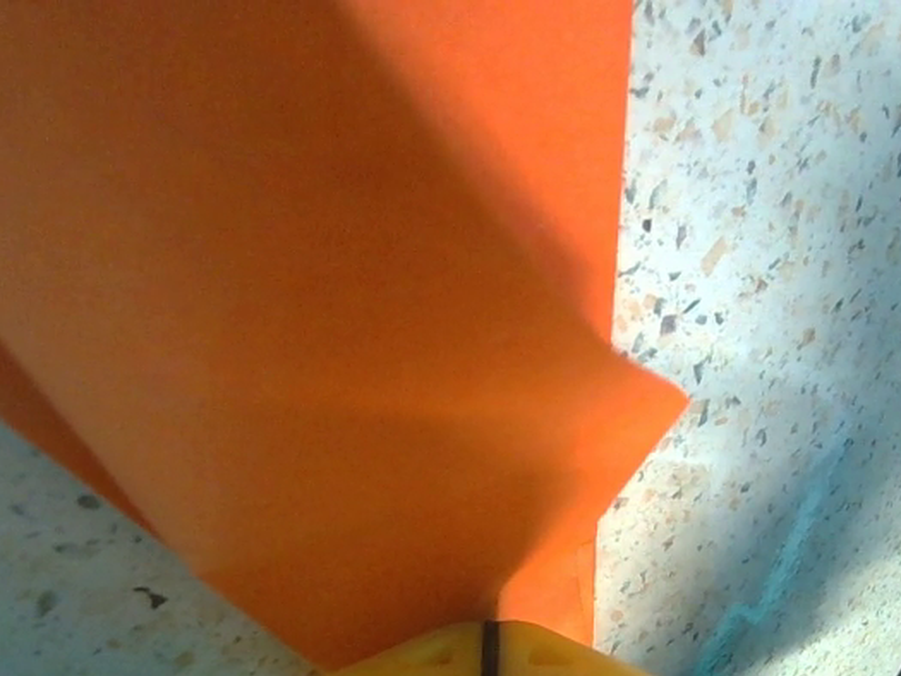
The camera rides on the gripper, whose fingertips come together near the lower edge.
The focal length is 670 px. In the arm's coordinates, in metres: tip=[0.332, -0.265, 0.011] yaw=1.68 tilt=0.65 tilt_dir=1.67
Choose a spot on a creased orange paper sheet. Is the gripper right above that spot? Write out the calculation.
Creased orange paper sheet: at (277, 265)
Spot straight below the gripper: (480, 646)
Gap right in the picture ≈ -0.021 m
Gap up in the picture ≈ 0.059 m
Picture right, in the arm's axes = (cos(yaw), sin(yaw)) = (cos(1.68), sin(1.68)) = (-0.109, 0.994)
Picture up, in the arm's axes = (-sin(yaw), cos(yaw)) = (-0.994, -0.109)
Move = gap right · picture right + gap up · picture up = -0.021 · (-0.109, 0.994) + 0.059 · (-0.994, -0.109) = (-0.056, -0.027) m
Goal = tip + move = (0.332, -0.265) + (-0.056, -0.027) = (0.276, -0.292) m
Distance to move = √((-0.056)² + (-0.027)²) = 0.062 m
Lined up (within 0.02 m)? 0.062 ≥ 0.02, so no
